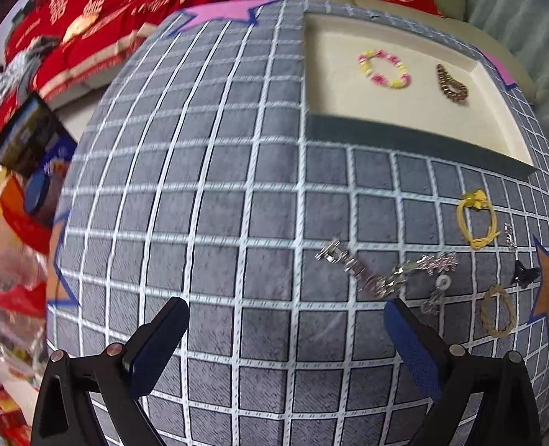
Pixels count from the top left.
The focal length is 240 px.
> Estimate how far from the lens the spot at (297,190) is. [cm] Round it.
approximately 17 cm
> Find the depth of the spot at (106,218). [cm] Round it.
approximately 18 cm
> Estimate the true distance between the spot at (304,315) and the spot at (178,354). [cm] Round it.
approximately 10 cm
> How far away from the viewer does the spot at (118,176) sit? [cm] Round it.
approximately 19 cm
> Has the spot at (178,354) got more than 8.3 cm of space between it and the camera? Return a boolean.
true
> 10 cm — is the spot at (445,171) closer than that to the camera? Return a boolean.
false
